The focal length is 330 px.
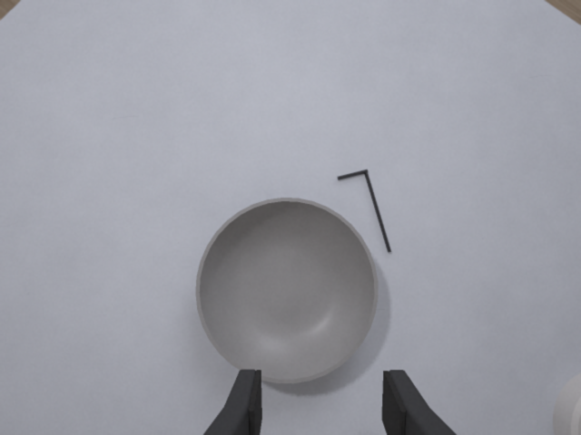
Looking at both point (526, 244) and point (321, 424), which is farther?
point (526, 244)

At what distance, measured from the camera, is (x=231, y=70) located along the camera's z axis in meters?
0.306

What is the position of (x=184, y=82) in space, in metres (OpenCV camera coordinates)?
(-0.098, -0.125, 0.303)

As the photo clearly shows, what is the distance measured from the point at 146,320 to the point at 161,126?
17.1cm

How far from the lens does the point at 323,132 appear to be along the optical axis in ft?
0.985

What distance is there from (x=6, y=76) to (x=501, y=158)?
0.461 metres

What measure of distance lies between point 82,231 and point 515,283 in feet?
1.248

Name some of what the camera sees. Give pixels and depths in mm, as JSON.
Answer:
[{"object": "bowl", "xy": [287, 290], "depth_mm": 276}, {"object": "hex key", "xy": [373, 200], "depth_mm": 290}]

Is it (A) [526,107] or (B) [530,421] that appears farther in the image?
(A) [526,107]

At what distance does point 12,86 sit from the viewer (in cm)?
29.7

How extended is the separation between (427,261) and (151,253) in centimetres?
24.1

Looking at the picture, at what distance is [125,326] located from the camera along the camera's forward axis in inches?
10.70

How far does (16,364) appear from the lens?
265mm

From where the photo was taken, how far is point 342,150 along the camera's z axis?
0.299 metres

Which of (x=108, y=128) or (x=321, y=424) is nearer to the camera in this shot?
(x=321, y=424)

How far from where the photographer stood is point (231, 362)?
0.241m

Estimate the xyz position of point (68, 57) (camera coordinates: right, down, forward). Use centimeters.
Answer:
(-20.6, -14.9, 30.3)

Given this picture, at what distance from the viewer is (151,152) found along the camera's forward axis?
0.293m
